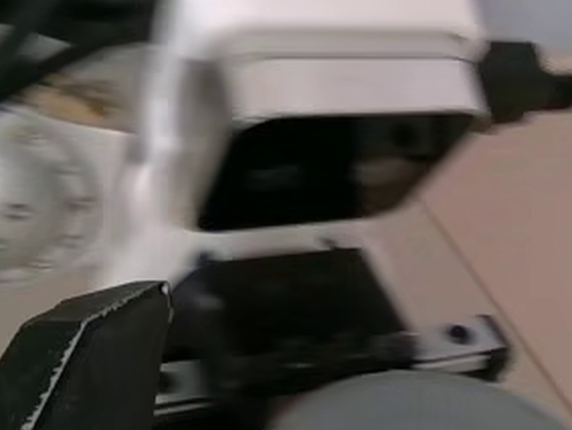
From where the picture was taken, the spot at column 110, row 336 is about 8cm away.
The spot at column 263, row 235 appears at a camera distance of 16cm.
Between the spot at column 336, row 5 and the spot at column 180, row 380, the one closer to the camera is the spot at column 336, row 5.
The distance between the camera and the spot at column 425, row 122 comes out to 12cm.
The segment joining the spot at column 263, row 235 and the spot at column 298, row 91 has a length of 5cm.
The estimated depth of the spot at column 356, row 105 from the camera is 11cm.
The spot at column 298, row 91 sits 11cm from the camera.
